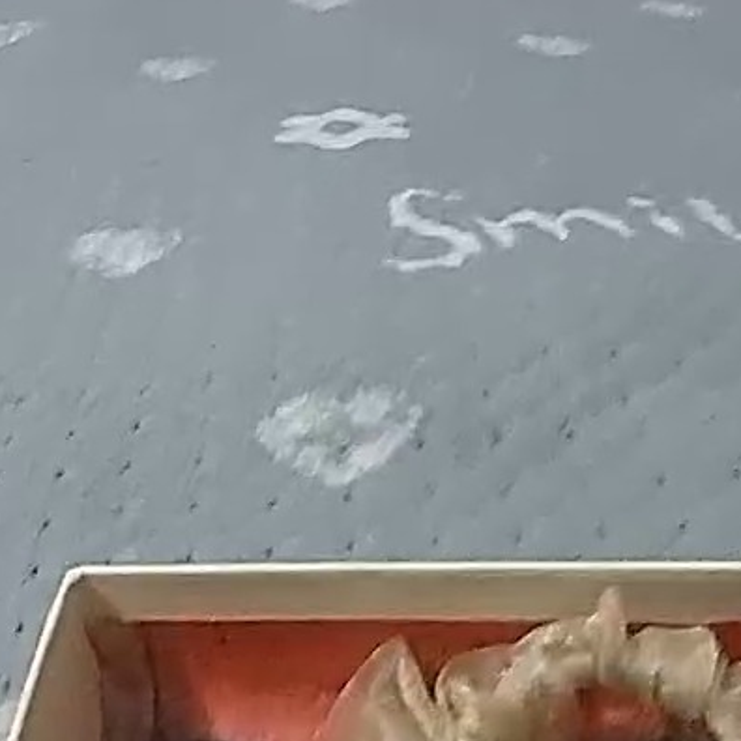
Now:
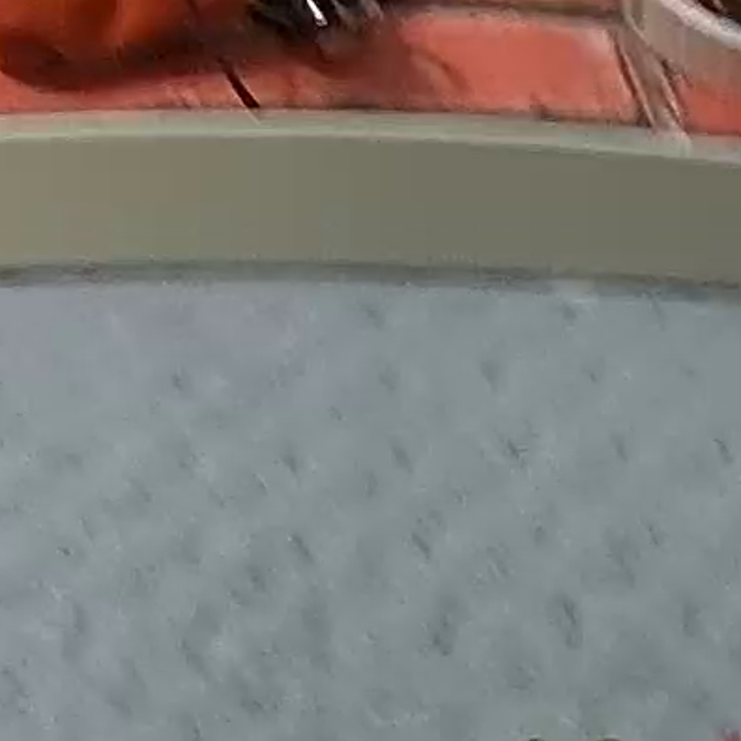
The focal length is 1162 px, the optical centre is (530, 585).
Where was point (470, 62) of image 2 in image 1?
out of view
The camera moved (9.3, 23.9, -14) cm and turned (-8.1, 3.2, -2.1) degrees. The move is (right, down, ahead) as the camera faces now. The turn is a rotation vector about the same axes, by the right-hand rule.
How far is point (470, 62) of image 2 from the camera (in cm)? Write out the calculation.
In image 1: out of view, so can't triangulate
Depth ≈ 27.8 cm
